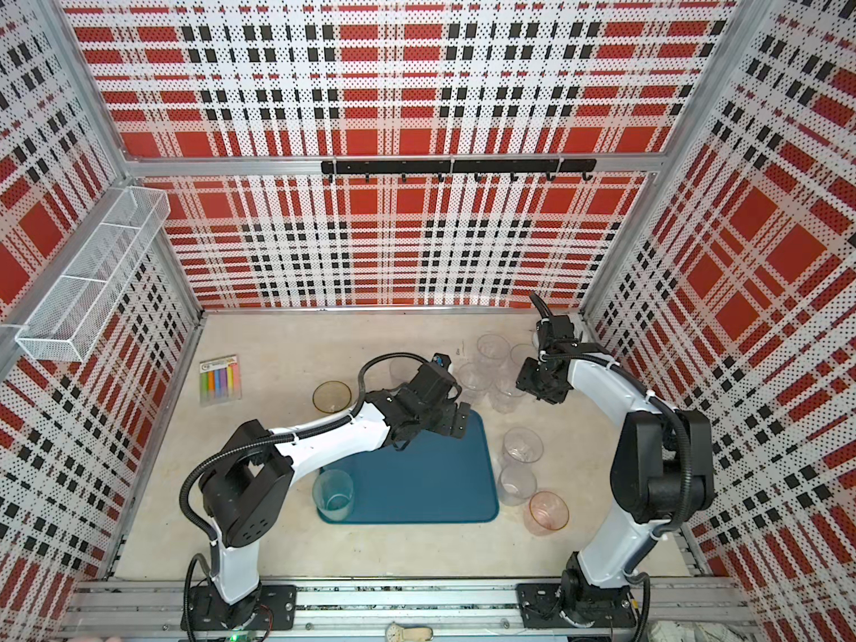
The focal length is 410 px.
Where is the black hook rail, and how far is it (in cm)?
(335, 170), 90.0 cm
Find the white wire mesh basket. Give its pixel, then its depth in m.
(65, 323), 0.693 m
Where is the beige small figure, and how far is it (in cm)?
(396, 633), 70.8 cm
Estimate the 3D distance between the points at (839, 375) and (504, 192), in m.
0.676
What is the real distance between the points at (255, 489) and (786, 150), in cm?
95.5
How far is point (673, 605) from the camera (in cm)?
76.0
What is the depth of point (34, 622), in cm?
68.2
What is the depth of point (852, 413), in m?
0.581
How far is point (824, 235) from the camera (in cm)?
61.4
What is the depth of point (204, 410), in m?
1.000
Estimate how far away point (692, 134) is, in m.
0.841
